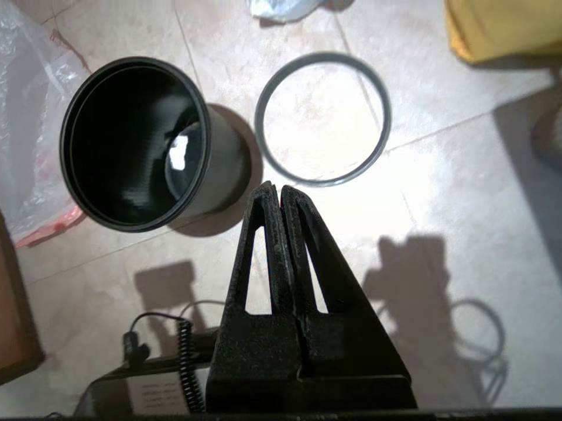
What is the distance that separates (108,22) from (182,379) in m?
0.786

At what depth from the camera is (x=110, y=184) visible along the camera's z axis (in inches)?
25.02

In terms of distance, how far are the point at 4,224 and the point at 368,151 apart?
898 millimetres

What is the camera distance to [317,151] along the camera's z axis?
2.390 feet

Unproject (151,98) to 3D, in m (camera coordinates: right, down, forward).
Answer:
(-0.225, -0.195, 0.635)

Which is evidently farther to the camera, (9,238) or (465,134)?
(9,238)

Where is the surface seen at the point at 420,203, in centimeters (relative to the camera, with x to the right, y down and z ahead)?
(24.8, -1.3, 68.8)

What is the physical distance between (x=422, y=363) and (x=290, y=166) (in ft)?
1.422

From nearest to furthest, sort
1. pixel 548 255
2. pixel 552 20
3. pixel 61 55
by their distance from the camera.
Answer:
pixel 552 20 → pixel 548 255 → pixel 61 55

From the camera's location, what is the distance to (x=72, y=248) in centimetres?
86.6

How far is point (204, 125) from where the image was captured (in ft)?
1.628

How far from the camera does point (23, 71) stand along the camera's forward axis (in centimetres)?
77.8

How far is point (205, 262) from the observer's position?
2.570ft

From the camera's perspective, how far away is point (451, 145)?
0.677m

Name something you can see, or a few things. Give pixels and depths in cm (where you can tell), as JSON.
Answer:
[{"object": "bin", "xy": [138, 143], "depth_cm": 70.1}, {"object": "pale tile floor", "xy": [438, 176], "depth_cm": 68.2}, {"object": "small white scrap", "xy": [177, 154], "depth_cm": 78.2}, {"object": "ring", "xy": [323, 118]}]

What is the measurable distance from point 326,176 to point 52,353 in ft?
2.562

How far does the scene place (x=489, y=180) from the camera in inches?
26.20

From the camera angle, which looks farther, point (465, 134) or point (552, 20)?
point (465, 134)
